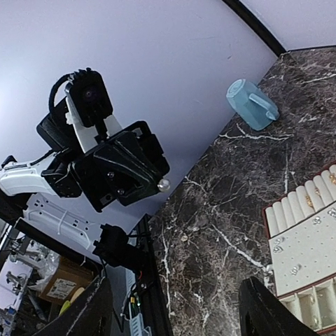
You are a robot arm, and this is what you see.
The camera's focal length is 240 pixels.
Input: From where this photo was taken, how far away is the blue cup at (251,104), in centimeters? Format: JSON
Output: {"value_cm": 49.1}
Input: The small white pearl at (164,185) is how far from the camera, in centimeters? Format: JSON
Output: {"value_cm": 19.0}
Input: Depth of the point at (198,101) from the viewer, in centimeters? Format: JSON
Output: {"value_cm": 70.6}
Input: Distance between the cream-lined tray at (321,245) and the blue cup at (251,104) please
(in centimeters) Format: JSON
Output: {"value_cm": 34.3}
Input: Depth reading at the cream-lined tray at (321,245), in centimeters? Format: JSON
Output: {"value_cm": 23.9}
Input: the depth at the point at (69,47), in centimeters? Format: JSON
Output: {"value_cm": 58.7}
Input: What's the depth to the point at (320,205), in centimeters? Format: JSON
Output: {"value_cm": 27.2}
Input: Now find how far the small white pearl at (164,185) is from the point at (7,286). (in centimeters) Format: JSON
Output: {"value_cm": 414.7}
